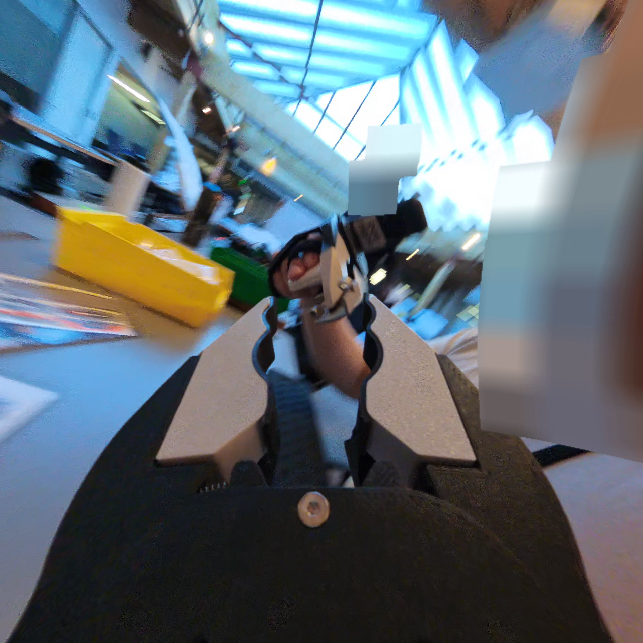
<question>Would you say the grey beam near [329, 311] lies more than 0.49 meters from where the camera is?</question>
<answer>no</answer>
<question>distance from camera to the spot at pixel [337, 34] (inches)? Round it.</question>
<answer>184 inches, roughly.</answer>
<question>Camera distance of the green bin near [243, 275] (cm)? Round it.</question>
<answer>Looks like 81 centimeters.</answer>
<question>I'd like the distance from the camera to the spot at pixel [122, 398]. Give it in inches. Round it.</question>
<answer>12 inches, roughly.</answer>
